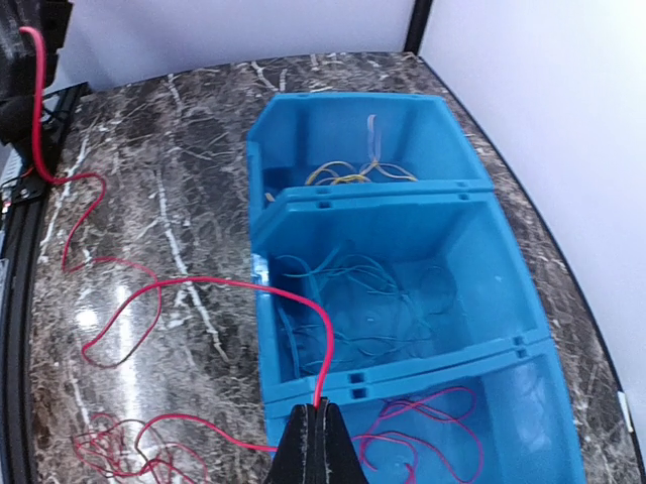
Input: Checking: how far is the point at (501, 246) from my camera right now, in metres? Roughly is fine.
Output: Looks like 0.29 metres.
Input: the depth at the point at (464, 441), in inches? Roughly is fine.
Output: The depth is 11 inches.
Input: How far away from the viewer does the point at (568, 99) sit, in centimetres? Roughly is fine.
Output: 37 centimetres.
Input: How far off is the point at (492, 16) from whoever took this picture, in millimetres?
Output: Approximately 453 millimetres.
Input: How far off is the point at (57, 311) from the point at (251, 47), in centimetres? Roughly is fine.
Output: I get 59 centimetres.
